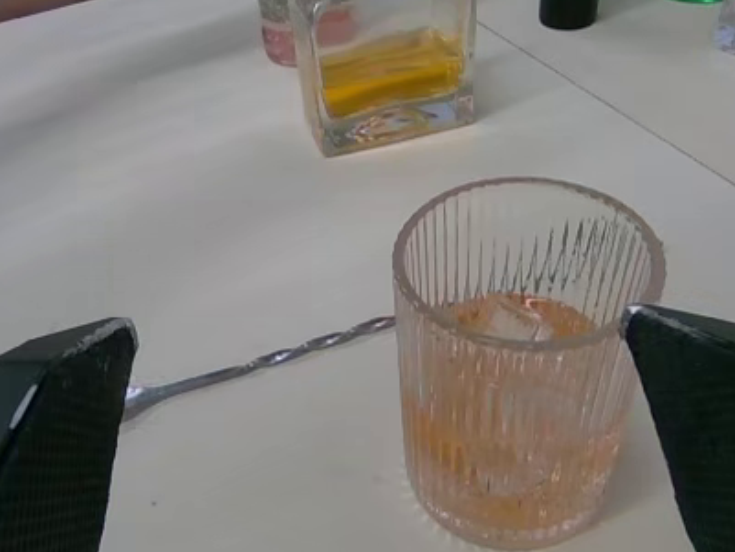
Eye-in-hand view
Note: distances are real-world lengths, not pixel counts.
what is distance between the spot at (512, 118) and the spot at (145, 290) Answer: About 22.9cm.
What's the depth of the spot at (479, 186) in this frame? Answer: About 21.3cm.
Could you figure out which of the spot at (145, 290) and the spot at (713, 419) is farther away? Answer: The spot at (145, 290).
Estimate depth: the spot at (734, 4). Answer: About 44.7cm.
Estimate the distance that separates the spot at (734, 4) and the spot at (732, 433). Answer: About 44.6cm.
